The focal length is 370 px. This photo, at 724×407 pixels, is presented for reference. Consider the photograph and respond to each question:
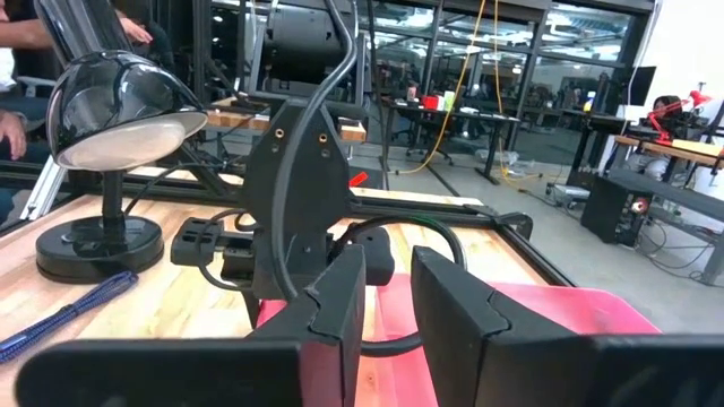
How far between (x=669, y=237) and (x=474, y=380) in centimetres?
386.7

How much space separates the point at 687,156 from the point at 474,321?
3594 mm

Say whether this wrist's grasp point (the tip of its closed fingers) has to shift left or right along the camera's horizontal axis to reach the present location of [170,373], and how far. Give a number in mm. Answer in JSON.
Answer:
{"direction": "left", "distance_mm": 28}

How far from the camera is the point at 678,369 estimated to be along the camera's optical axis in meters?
0.034

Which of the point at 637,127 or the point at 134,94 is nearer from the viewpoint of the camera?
the point at 134,94

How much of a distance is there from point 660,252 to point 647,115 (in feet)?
4.006

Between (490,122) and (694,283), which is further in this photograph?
(490,122)

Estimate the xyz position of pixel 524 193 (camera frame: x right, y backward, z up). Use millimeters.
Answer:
(1829, -4069, 77)

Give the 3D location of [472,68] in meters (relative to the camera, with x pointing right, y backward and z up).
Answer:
(1.395, -4.532, 1.638)

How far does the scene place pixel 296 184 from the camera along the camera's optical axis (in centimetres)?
20.4

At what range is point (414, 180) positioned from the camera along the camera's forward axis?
3.858 meters

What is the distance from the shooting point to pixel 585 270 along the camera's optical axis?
245.7 centimetres

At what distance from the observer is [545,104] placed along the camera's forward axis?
15.428ft

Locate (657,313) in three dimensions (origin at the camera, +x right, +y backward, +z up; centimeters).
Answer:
(167.6, -204.2, -63.5)

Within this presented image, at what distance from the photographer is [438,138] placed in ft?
15.244

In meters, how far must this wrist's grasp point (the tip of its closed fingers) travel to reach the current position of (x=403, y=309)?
0.279

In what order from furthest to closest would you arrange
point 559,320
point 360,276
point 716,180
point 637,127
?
point 637,127
point 716,180
point 559,320
point 360,276

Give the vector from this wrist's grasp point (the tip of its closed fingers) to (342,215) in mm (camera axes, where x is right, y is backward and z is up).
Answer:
(-21, -103, 10)

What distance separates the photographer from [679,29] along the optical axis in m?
3.968

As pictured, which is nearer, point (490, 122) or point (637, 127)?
point (637, 127)

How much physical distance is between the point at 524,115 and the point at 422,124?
1324mm

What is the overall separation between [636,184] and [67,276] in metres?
3.624

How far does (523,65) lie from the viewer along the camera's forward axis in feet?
15.027

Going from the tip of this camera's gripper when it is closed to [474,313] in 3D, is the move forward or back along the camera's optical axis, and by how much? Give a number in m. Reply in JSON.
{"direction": "back", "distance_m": 0.043}

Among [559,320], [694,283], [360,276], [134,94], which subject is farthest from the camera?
[694,283]

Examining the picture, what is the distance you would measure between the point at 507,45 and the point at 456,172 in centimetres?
168.8

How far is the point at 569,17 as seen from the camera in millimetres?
4530
